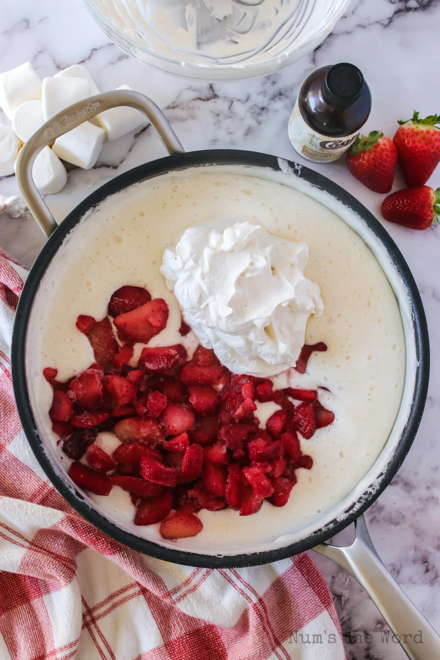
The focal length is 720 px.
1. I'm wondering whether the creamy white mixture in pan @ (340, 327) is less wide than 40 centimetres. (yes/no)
Yes.
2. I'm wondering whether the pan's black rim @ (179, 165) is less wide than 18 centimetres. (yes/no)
No.
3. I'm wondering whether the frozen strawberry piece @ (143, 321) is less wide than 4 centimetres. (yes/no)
Yes.
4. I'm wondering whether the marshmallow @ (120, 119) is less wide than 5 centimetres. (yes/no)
Yes.
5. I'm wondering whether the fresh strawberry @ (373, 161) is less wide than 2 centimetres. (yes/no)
No.
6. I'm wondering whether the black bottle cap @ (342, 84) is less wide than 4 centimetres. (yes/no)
Yes.
